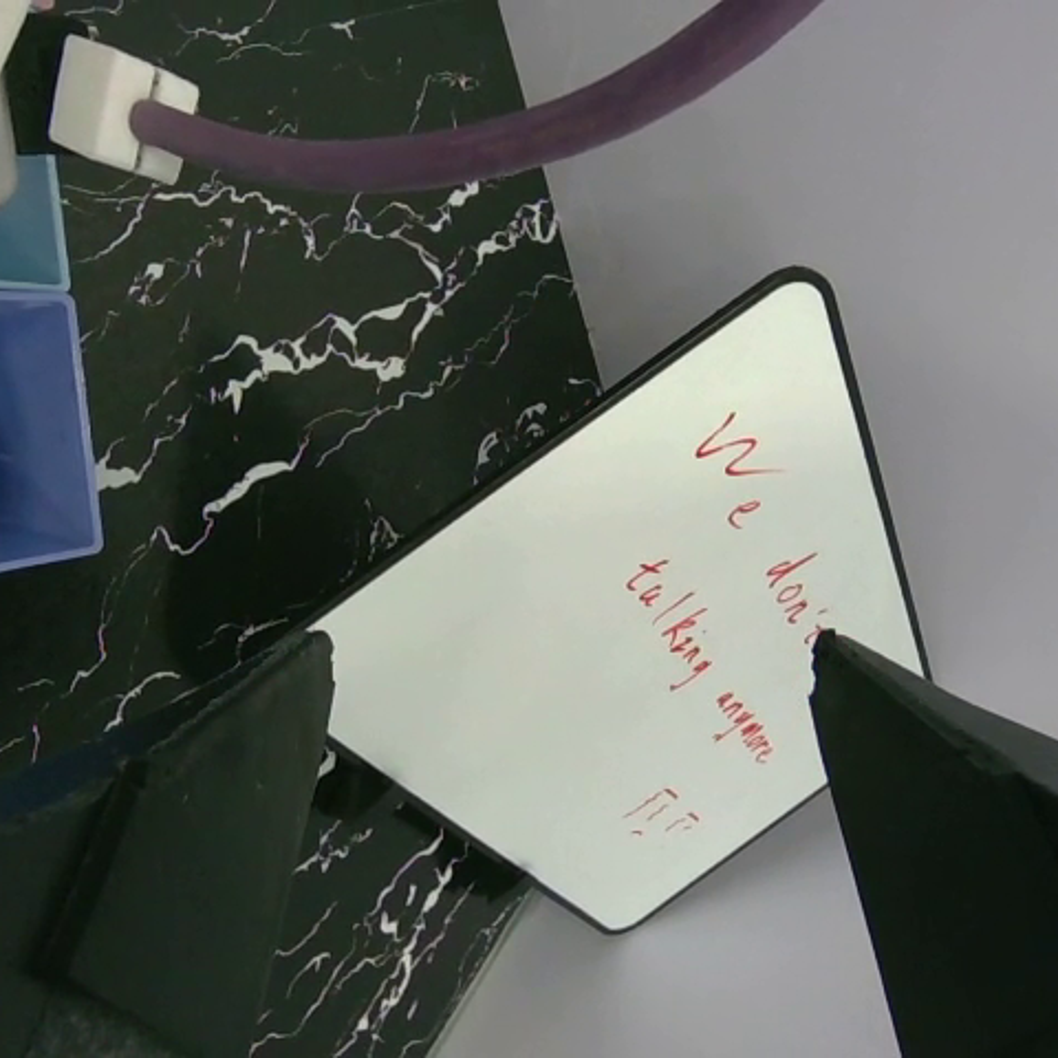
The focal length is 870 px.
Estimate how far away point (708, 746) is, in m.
0.538
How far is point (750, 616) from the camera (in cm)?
47.9
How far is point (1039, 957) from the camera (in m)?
0.074
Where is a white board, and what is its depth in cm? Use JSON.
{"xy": [574, 671], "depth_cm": 44.1}
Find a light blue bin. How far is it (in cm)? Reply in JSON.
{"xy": [5, 351], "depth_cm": 25.2}
